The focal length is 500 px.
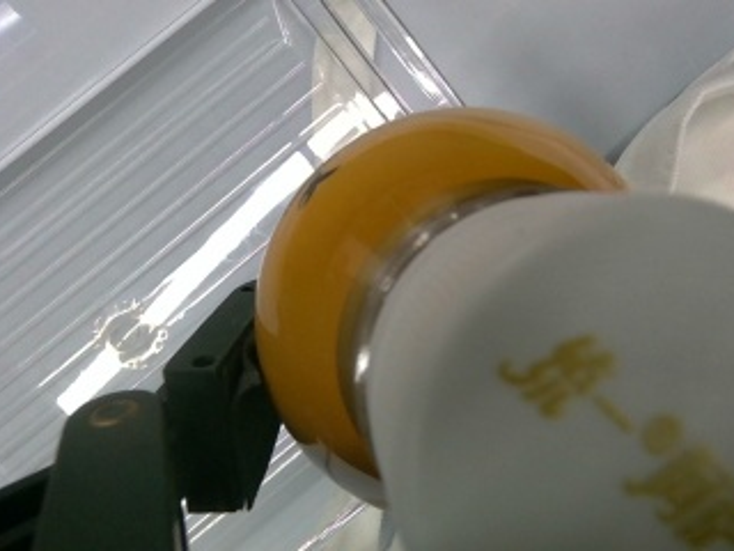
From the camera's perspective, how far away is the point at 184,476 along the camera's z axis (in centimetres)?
8.4

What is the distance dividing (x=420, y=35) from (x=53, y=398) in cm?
19.8

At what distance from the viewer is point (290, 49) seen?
0.189m

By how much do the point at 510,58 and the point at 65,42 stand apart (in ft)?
0.541

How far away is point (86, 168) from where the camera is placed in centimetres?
19.0

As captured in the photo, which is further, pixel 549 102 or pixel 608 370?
pixel 549 102

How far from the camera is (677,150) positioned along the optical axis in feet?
0.390

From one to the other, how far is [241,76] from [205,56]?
15 mm

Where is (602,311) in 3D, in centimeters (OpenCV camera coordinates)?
(2.2, 0.3, 4.5)

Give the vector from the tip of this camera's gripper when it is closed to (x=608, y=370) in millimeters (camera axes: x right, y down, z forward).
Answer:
(5, 1, -68)

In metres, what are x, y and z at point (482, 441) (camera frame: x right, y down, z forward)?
(0.011, 0.016, 0.046)

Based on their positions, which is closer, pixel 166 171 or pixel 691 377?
pixel 691 377

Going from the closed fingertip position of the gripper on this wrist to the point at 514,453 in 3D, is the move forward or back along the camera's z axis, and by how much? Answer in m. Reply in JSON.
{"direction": "back", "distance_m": 0.067}

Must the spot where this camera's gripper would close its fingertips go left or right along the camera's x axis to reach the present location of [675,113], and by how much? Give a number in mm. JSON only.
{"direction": "right", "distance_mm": 63}

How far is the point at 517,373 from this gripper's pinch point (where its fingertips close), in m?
0.067

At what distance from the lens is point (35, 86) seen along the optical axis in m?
0.187

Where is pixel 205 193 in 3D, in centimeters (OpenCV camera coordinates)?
(-6.1, -3.1, 19.2)

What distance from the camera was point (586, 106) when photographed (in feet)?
0.637

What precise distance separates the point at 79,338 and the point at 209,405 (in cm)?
14.1

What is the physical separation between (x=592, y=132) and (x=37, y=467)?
0.837 ft

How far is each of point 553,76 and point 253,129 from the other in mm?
119

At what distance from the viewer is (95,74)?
0.187 meters

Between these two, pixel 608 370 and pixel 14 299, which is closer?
pixel 608 370

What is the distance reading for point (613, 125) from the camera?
195 millimetres

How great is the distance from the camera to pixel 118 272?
194 mm
